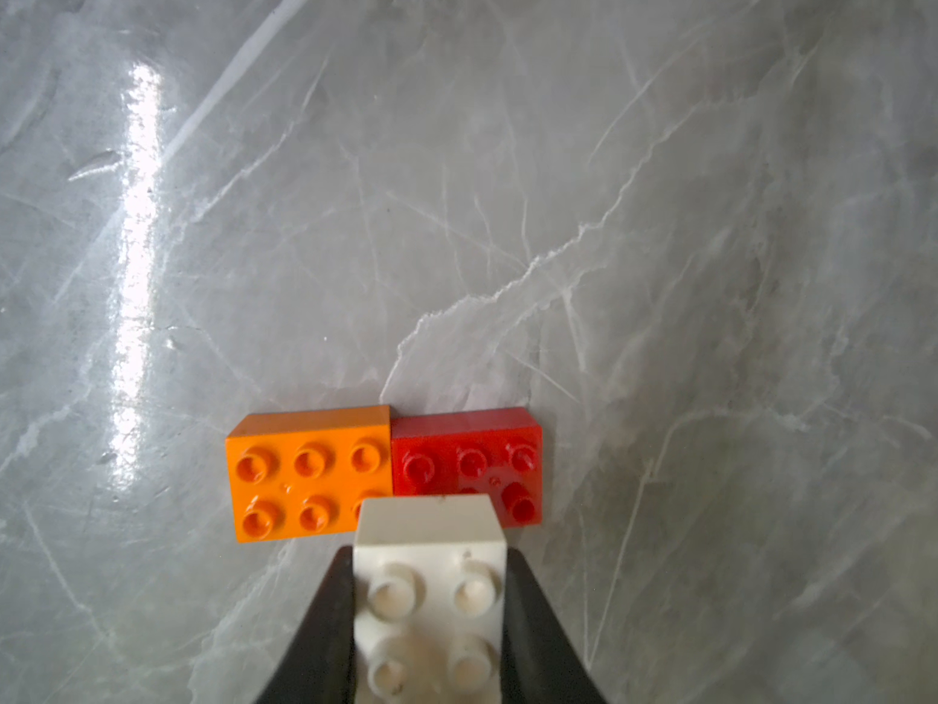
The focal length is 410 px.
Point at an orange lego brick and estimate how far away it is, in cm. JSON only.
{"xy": [308, 463], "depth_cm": 12.1}
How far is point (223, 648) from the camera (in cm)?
14.9
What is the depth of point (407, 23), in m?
0.124
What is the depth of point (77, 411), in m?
0.130
